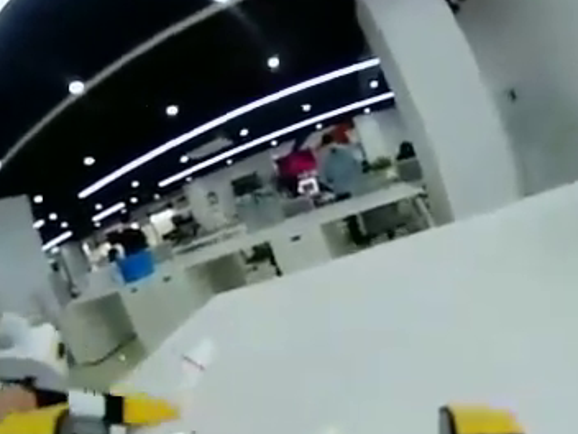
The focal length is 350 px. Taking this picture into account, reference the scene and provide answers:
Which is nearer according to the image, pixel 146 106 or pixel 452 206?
pixel 452 206

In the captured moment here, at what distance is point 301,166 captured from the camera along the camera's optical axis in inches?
203.53

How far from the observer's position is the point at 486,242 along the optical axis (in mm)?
758

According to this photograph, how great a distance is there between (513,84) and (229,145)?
427.0 cm

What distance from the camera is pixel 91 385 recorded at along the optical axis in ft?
8.174

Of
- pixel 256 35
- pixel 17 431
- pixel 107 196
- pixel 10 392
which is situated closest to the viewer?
pixel 17 431

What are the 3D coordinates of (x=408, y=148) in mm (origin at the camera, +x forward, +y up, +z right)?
(4347, 932, 1586)

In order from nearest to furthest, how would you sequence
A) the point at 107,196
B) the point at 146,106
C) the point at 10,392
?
the point at 10,392
the point at 146,106
the point at 107,196

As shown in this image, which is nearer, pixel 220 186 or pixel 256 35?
pixel 256 35

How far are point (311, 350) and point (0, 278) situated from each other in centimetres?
456.7

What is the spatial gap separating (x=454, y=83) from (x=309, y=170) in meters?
2.979

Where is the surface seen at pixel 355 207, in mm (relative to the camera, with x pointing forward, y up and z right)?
(2692, 78, 526)

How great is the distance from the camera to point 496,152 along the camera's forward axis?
7.832ft

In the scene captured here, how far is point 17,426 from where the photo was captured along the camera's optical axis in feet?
0.216

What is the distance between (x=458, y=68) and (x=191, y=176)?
13.735 feet

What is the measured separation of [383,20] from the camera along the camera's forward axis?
7.894 feet

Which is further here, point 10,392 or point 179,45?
point 179,45

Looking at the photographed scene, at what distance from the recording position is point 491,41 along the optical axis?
108.73 inches

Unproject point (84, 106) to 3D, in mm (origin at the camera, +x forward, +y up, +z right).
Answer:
(3226, 1321, -2228)

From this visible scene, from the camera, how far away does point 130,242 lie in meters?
4.537

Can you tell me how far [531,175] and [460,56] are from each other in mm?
1428

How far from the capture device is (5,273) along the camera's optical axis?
3287mm

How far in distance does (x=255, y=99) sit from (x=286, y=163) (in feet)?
3.573
